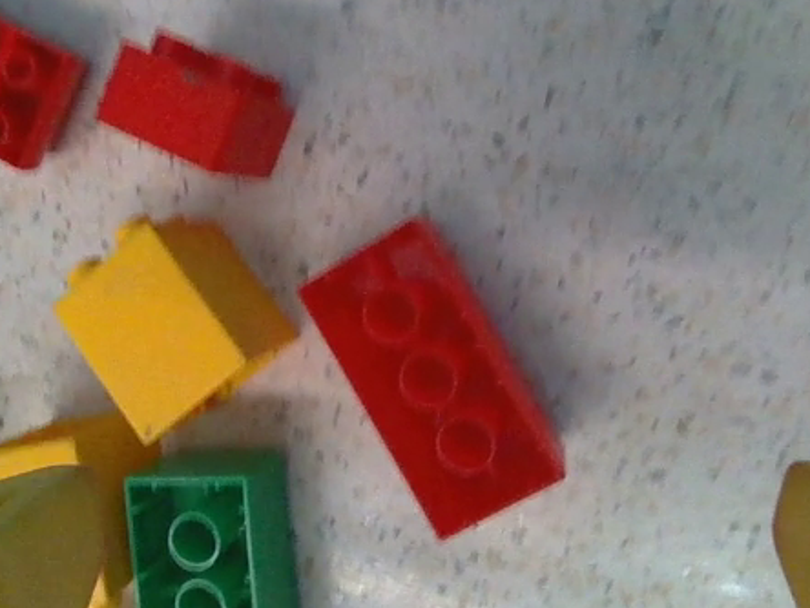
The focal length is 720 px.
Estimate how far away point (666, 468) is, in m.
0.167
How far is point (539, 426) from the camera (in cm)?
15.4
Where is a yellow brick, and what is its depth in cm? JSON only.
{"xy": [172, 320], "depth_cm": 15.7}
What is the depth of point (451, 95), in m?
0.174
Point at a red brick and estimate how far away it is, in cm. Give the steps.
Position in the image: (429, 375)
Edge pixels: (361, 249), (508, 504)
Size in pixels = sqrt((508 - 361)^2 + (504 - 249)^2) = 294 px
Real size ≈ 6.3 cm
Distance = focal length * real size / size in pixels = 720 * 6.3 / 294 = 15.4 cm
